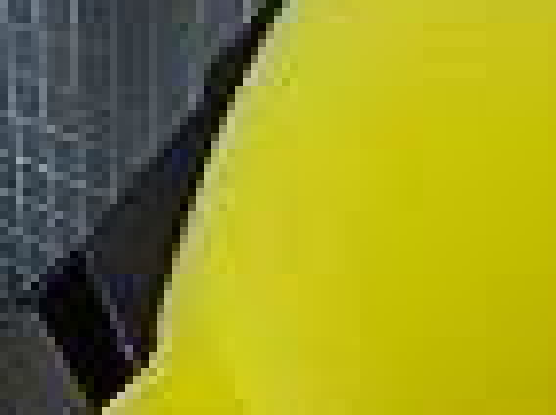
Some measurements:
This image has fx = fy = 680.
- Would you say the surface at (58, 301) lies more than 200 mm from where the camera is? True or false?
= True
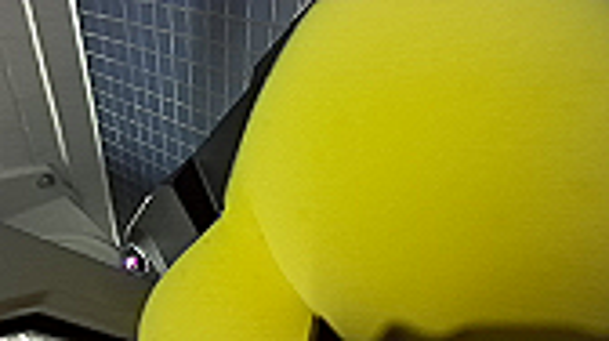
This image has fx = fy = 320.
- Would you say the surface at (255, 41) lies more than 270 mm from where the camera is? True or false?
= True
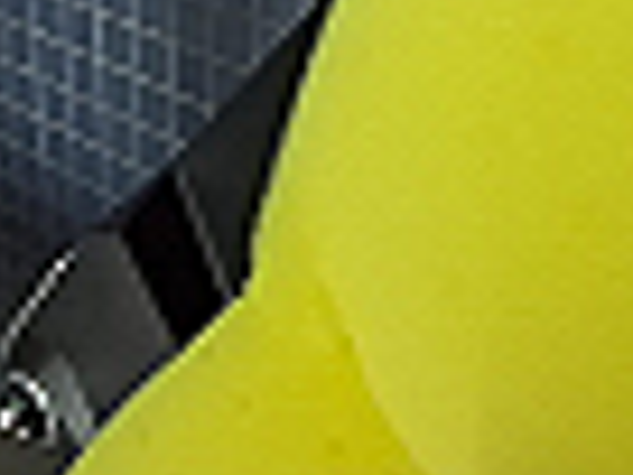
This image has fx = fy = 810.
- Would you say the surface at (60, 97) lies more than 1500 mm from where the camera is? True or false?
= False
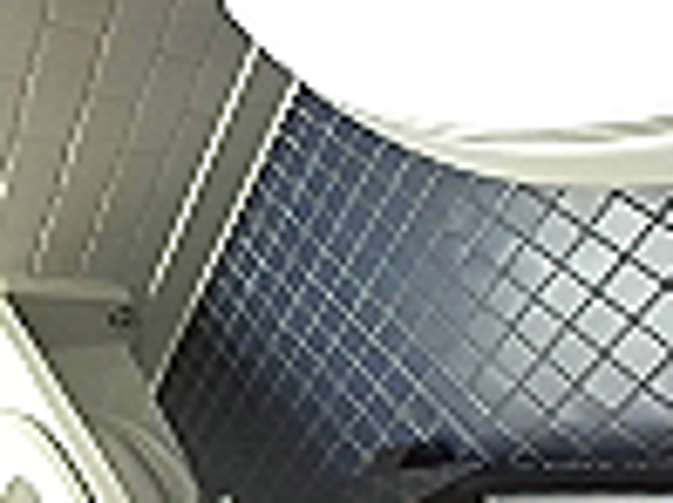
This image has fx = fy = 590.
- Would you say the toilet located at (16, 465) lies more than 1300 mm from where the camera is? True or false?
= False
